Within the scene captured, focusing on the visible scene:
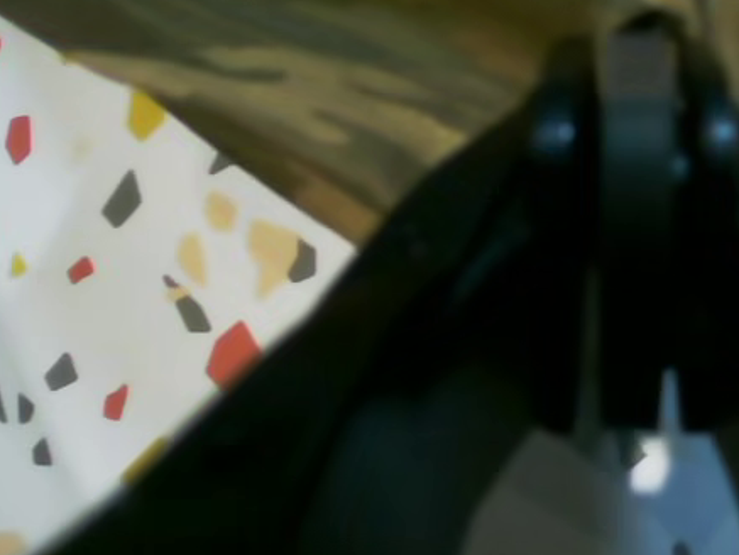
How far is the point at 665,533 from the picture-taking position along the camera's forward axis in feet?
0.48

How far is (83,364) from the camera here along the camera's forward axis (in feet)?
0.74

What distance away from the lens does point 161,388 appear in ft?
0.70

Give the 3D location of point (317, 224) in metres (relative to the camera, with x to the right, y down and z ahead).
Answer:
(-0.009, -0.011, 0.187)

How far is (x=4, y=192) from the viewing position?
0.789 ft

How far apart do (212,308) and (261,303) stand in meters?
0.01

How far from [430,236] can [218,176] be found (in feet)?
0.40

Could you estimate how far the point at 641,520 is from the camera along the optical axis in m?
0.15

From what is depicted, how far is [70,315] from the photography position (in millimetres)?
229

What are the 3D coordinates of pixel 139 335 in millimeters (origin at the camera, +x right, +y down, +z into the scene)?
(-46, 11, 217)

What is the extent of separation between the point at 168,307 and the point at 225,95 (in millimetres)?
55

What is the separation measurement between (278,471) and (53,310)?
0.578 feet

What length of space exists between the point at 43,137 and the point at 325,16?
3.66 inches

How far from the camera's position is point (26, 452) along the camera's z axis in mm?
238

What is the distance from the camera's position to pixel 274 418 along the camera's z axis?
0.235 feet

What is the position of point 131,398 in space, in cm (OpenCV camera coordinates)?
(-4.7, 2.4, 21.9)

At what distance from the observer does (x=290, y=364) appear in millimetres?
77
